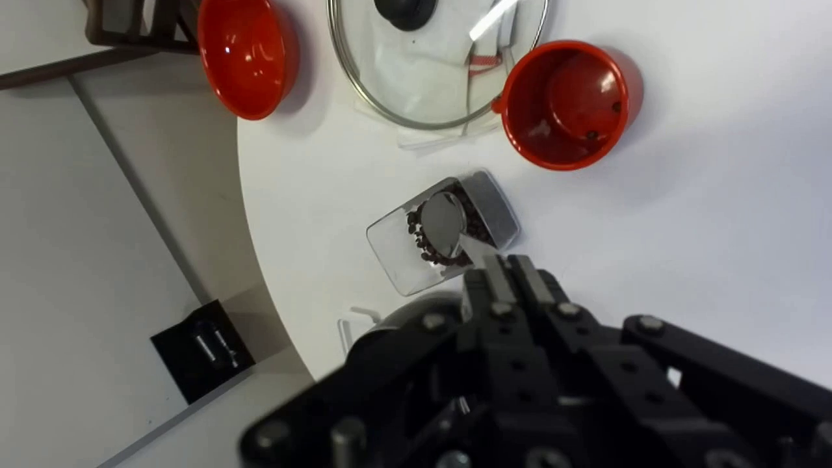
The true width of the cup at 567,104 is 9 cm.
